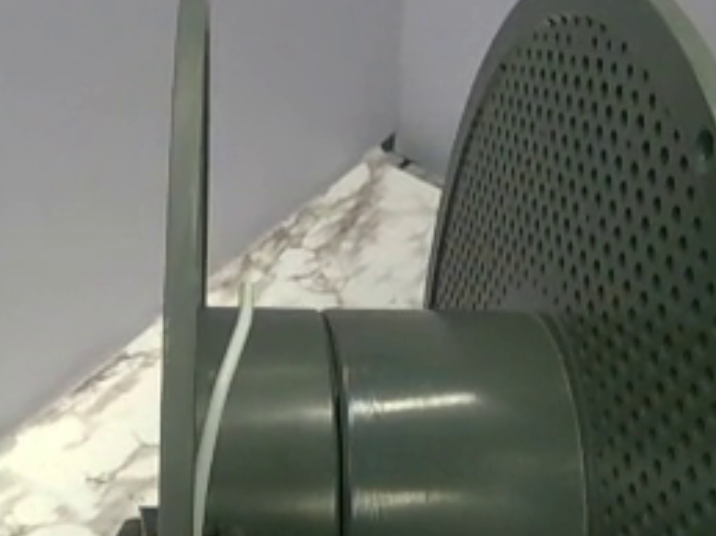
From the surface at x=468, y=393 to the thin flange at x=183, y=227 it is 6.2 cm.
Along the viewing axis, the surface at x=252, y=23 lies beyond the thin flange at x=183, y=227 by 77.5 cm.
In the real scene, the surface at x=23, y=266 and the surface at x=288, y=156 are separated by 30.9 cm, point to point.
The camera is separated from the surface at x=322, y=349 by 16.6 cm.
